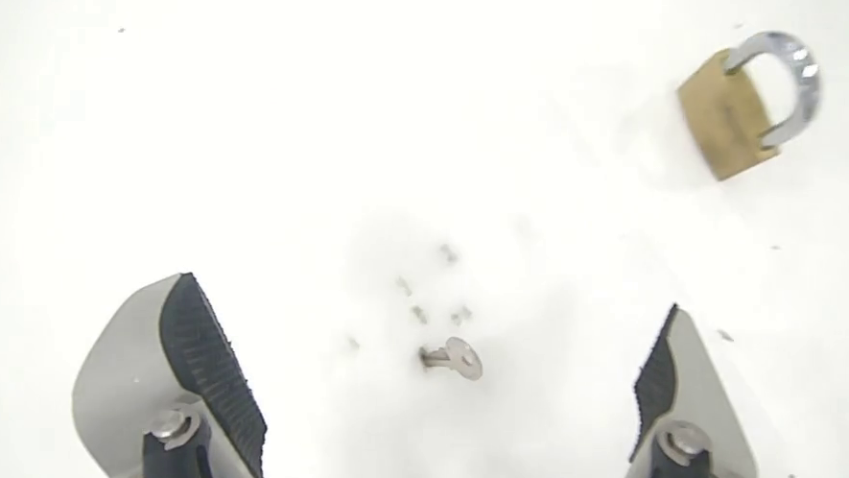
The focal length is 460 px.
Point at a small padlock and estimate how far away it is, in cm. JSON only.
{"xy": [720, 105], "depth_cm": 17.3}
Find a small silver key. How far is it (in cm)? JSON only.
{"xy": [457, 354], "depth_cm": 19.9}
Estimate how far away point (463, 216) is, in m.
0.201
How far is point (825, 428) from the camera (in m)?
0.197
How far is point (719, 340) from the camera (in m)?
0.197
